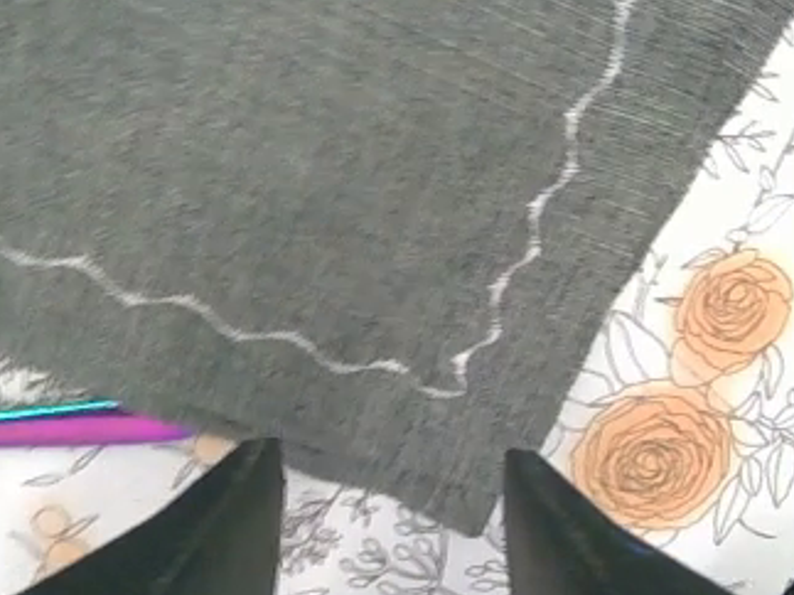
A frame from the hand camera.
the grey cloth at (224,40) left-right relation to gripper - left
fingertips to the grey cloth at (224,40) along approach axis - 8 cm
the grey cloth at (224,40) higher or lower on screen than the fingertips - higher
